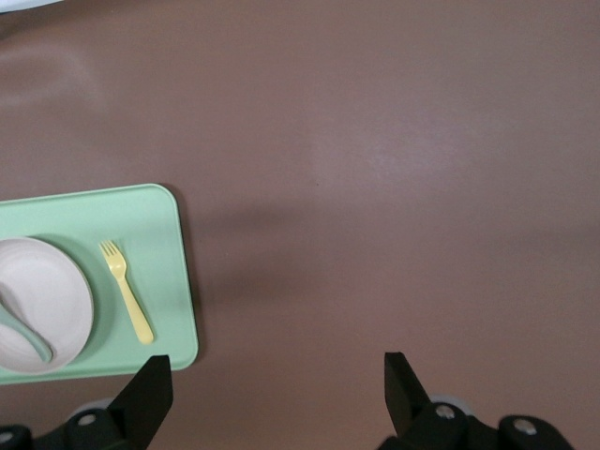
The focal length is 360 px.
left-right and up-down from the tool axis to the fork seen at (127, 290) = left 23.3 centimetres, down 7.1 centimetres
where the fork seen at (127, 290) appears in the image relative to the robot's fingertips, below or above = above
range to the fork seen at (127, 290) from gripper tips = 42.2 centimetres
